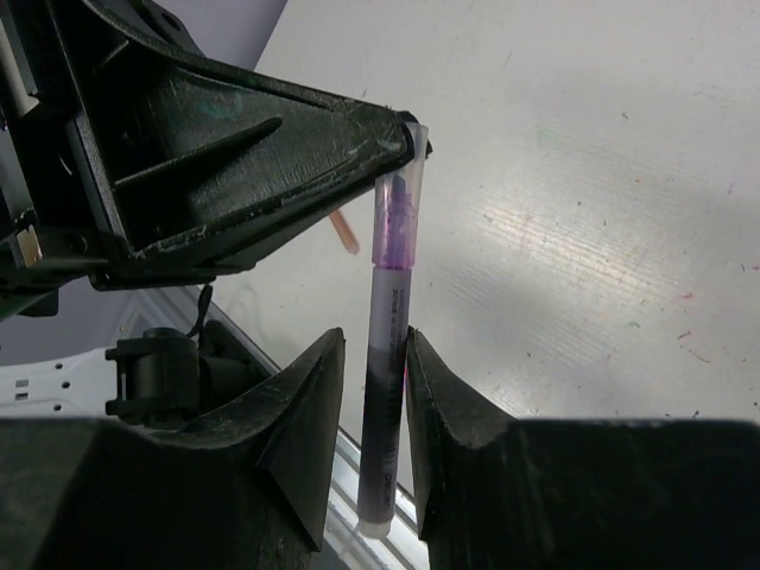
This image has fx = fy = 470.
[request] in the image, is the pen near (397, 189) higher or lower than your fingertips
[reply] higher
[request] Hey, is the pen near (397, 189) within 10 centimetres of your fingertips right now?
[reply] yes
